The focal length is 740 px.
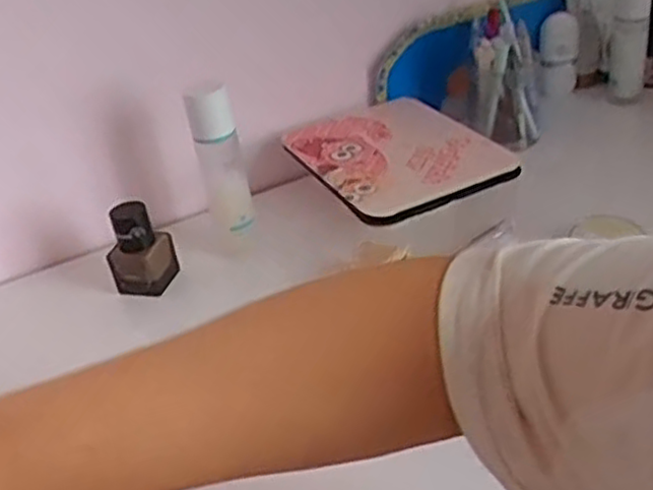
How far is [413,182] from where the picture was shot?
0.699 m

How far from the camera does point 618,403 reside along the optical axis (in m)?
0.257

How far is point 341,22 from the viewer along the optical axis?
1.151 metres

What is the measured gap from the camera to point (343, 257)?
0.698 meters

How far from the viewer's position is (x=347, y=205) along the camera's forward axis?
2.239ft

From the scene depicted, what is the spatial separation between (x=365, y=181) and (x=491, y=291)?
0.415m

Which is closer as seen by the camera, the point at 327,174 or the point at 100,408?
the point at 100,408

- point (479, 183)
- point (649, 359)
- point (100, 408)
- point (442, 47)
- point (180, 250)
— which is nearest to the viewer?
point (649, 359)

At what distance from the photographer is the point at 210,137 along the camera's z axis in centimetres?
69.8

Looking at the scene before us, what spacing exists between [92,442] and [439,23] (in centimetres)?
72.4

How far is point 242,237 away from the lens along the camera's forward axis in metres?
0.733

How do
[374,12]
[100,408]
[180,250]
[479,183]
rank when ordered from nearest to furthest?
1. [100,408]
2. [479,183]
3. [180,250]
4. [374,12]

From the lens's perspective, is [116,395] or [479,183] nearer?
[116,395]

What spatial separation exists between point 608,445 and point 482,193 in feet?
1.449

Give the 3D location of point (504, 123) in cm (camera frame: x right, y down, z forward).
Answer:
(21.2, -14.5, 88.2)

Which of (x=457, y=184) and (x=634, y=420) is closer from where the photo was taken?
(x=634, y=420)

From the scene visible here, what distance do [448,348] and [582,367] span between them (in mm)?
59

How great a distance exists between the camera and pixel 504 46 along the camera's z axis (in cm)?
80.6

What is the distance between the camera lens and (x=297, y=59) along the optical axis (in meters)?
1.240

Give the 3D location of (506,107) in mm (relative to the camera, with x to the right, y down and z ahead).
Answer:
(207, -158, 850)

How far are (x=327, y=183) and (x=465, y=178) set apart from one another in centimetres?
13.3

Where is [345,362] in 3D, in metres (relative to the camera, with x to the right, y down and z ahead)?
(0.008, 0.047, 0.300)

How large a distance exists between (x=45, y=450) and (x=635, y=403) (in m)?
0.206
